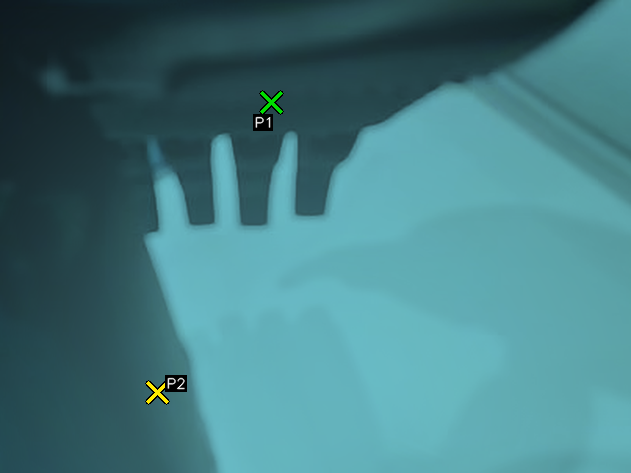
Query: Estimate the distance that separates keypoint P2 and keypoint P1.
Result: about 4.4 centimetres
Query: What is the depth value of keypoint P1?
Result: about 6.6 centimetres
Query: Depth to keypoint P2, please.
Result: about 6.5 centimetres
